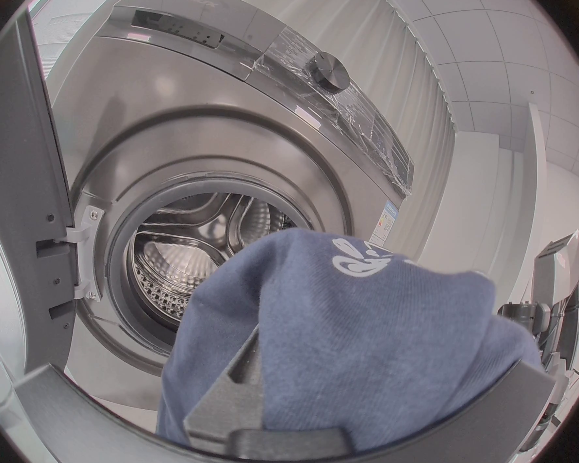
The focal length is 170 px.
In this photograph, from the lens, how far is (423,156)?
1287mm

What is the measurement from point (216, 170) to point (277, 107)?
0.100 m

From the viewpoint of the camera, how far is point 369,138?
0.231 meters

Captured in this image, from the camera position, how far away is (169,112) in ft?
0.404

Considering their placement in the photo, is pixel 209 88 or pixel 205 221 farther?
pixel 205 221

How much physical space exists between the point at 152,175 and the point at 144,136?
42 millimetres

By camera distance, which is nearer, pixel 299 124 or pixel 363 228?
pixel 299 124

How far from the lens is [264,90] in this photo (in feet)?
0.498

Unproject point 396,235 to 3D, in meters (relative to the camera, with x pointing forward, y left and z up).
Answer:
(1.422, -0.990, -0.033)

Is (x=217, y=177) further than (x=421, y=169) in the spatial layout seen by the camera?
No

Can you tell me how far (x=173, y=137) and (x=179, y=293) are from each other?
1.513 feet

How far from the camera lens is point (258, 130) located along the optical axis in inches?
6.80

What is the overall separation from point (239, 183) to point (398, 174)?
0.296 meters

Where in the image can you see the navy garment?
(373, 334)

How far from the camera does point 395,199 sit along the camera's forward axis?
325mm

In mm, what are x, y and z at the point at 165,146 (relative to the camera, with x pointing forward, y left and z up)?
(137, 127, 88)

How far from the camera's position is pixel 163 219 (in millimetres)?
393

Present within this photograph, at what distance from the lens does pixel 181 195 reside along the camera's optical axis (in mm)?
158
